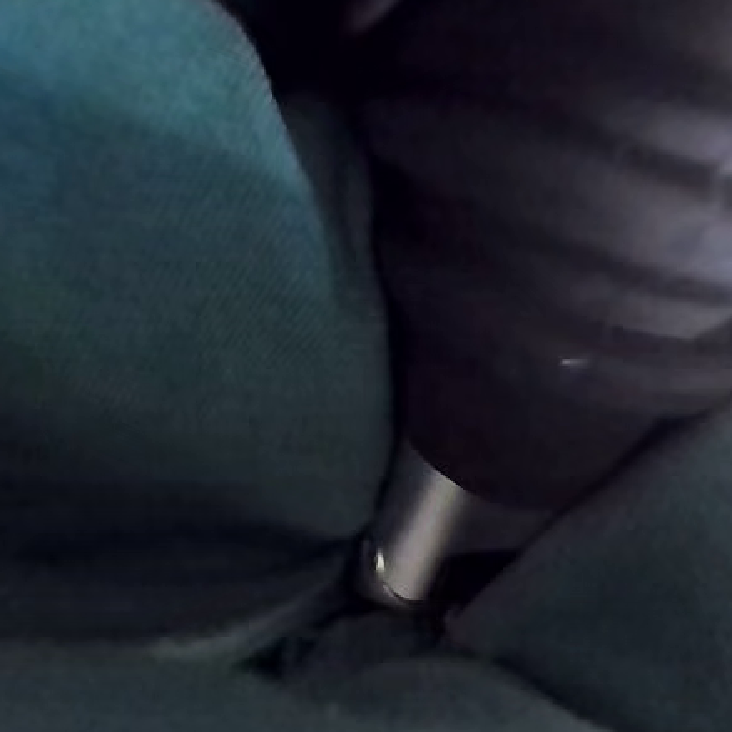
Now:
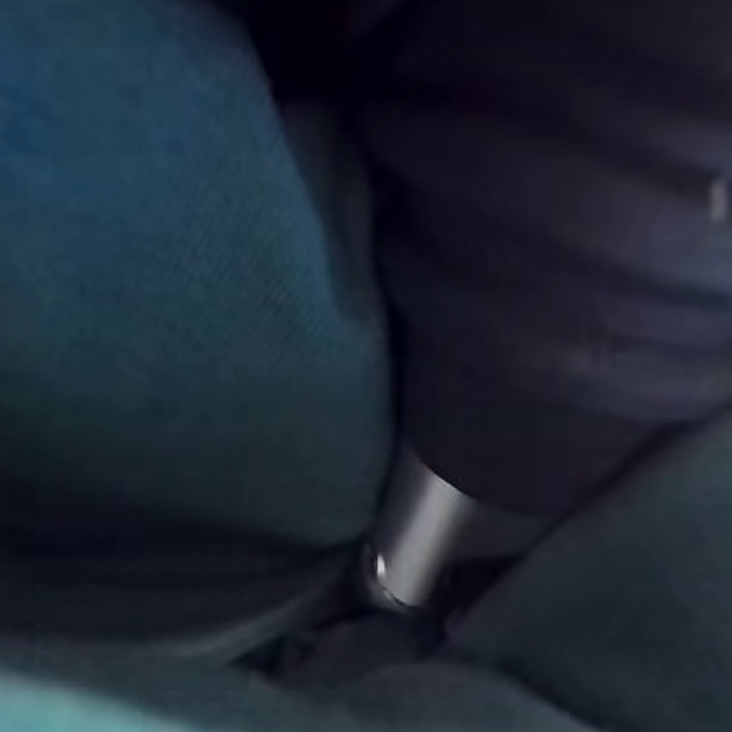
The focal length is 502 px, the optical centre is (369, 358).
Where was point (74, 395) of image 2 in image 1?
on the gripper
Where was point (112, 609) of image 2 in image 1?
on the gripper
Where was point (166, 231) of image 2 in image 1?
moved
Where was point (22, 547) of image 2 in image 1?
on the gripper
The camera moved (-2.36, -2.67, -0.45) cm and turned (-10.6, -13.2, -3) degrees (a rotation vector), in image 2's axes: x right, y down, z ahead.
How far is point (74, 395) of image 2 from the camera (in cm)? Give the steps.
Same point in image 1: it moves with the camera, so can't triangulate
Estimated depth ≈ 6.2 cm
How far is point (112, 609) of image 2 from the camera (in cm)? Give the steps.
Same point in image 1: it moves with the camera, so can't triangulate
Estimated depth ≈ 6.1 cm
